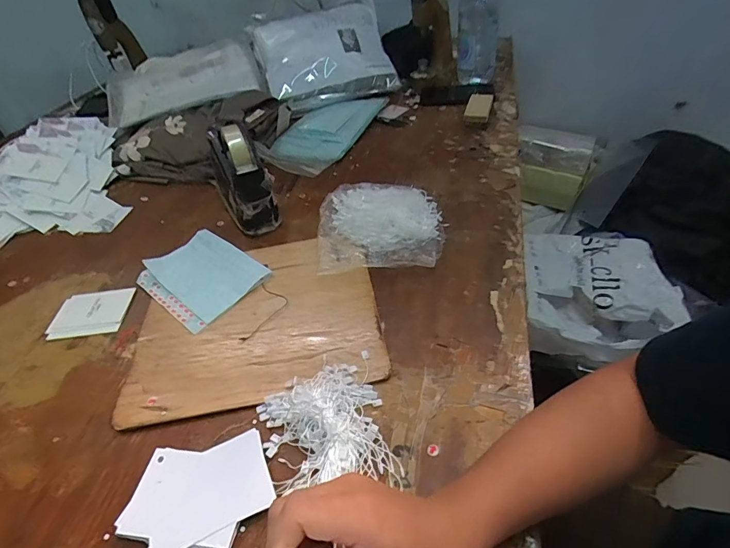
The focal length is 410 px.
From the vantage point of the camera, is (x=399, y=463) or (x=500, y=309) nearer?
(x=399, y=463)

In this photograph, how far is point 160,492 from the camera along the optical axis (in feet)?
1.168

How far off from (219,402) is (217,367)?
4.2cm

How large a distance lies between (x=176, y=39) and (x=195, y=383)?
56.07 inches

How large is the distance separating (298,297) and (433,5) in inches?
28.14

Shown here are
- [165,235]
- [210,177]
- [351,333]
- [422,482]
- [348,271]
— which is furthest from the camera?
[210,177]

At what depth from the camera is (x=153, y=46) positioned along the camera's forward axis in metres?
1.438

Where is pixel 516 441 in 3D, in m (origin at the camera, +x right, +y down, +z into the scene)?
(0.120, 0.133, 0.325)

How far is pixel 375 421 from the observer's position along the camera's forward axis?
0.392m

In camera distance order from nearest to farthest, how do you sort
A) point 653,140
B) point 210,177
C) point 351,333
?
1. point 351,333
2. point 210,177
3. point 653,140

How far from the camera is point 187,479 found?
362mm

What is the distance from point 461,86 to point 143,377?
0.865 meters

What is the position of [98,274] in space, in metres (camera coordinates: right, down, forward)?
(-0.386, 0.001, 0.594)

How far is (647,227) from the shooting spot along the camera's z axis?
3.256ft

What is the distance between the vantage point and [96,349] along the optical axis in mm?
492

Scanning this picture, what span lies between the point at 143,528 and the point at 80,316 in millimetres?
308

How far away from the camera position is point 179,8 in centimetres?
137.0

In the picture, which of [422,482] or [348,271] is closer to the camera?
[422,482]

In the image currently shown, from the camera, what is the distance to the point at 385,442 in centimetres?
37.7

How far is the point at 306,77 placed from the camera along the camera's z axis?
90.8cm

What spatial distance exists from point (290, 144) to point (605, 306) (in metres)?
0.667

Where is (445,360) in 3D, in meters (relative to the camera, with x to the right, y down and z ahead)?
(0.085, 0.091, 0.434)
